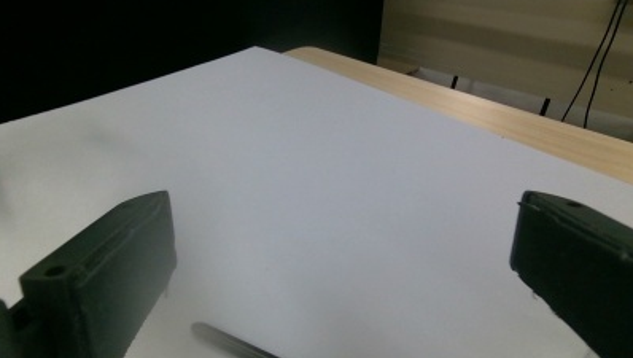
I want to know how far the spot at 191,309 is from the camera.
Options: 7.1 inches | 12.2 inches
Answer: 7.1 inches
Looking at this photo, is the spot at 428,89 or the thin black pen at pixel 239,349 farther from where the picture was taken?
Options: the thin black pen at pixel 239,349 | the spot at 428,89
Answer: the spot at 428,89
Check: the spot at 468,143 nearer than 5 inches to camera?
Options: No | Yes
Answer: No
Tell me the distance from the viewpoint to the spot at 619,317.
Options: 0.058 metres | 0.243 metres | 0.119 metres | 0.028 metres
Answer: 0.058 metres
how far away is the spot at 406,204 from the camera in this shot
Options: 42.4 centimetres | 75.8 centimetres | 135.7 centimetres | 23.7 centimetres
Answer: 23.7 centimetres
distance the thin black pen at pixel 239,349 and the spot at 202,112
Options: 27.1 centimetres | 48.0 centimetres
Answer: 27.1 centimetres
